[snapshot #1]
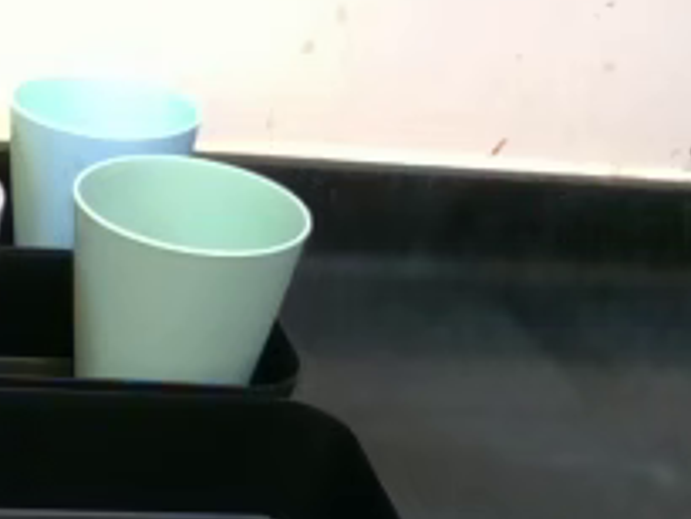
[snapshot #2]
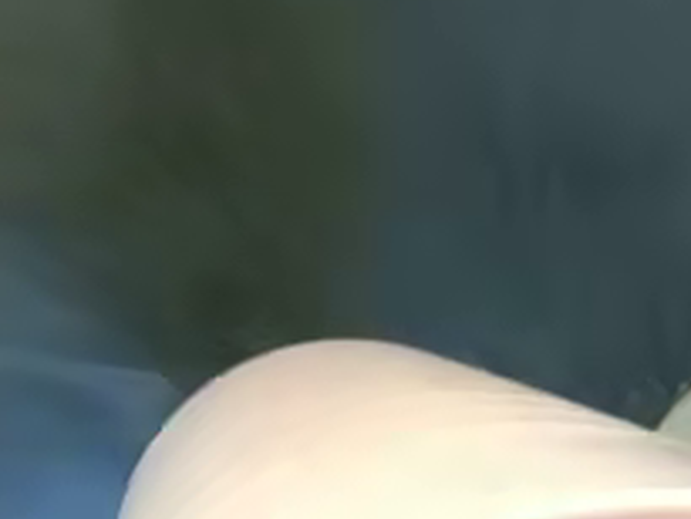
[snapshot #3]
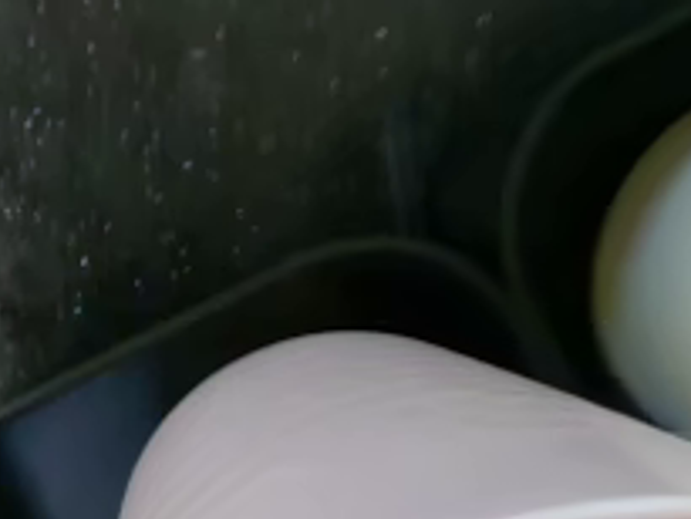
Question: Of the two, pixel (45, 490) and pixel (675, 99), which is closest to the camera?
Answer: pixel (45, 490)

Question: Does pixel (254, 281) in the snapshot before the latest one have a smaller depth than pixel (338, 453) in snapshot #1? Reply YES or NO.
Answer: YES

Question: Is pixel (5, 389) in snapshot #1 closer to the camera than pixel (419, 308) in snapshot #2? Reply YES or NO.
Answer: NO

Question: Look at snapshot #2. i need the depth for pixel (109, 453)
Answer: 0.23 m

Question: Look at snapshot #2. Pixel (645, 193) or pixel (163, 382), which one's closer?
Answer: pixel (163, 382)

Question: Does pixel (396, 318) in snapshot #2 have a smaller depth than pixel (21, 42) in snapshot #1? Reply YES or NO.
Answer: YES

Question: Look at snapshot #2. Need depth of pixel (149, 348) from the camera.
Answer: 0.23 m

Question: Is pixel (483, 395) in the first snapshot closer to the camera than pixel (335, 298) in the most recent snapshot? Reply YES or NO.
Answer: NO

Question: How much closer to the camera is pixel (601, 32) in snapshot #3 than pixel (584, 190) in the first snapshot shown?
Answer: 0.43 m

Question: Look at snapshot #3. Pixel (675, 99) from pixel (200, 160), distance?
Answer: 0.07 m

